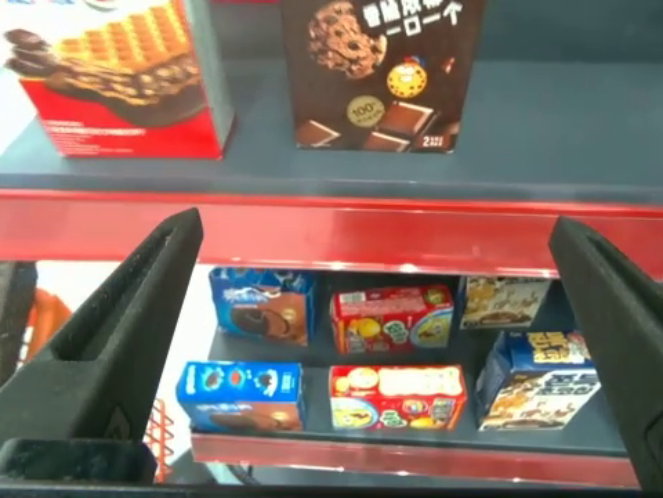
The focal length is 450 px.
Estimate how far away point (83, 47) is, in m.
0.206
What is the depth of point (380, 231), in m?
0.238
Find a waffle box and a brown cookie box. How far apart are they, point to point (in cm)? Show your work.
Waffle box: pixel (113, 60), depth ≈ 21.0 cm
Brown cookie box: pixel (337, 74), depth ≈ 22.0 cm
Offset across the image ≈ 10.5 cm
Depth offset = 22.0 - 21.0 = 1.0 cm
Straight-line distance = √(offset across the image² + depth offset²) = √(10.5² + 1.0²) = 10.5 cm
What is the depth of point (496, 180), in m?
0.233
